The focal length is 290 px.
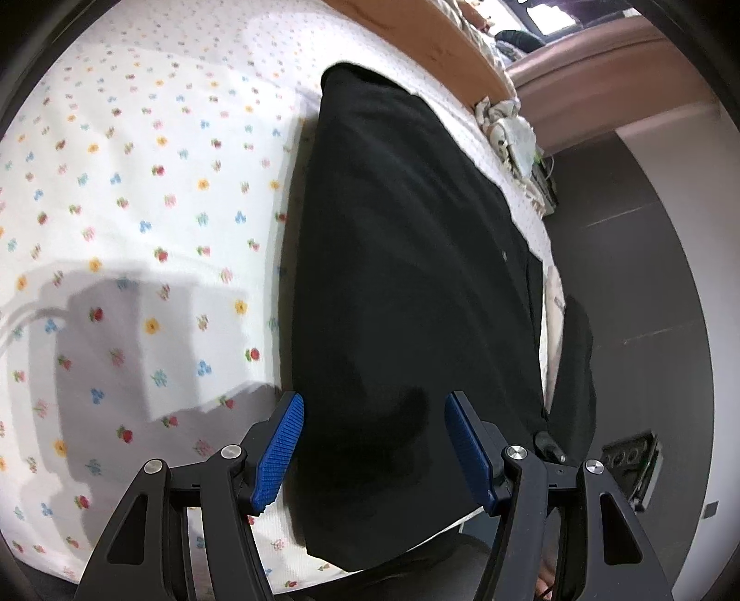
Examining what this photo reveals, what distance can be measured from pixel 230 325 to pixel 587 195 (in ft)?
6.153

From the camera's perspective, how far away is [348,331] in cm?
12.0

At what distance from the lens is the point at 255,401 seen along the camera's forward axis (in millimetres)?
120

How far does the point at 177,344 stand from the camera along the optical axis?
101 millimetres

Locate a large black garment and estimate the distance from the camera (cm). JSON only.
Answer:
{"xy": [407, 259], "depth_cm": 14.3}

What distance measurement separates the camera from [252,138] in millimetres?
146

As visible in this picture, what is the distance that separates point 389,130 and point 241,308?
6.11 inches

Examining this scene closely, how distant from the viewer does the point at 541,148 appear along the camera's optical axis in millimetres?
1303

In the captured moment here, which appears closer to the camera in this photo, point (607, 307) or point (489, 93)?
point (489, 93)

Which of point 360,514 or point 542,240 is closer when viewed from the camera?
point 360,514

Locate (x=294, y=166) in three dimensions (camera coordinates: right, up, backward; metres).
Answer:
(-0.051, 0.102, -0.165)

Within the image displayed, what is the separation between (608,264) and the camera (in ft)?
3.641

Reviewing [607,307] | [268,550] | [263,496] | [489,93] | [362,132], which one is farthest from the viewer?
[607,307]

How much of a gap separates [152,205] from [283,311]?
0.090 m

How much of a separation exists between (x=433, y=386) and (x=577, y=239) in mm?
1671

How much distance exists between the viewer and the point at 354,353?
118 millimetres

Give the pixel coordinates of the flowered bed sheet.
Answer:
[139,194]

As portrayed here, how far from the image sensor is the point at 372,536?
110 mm

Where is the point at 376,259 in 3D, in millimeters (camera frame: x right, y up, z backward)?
(2, 29, -132)
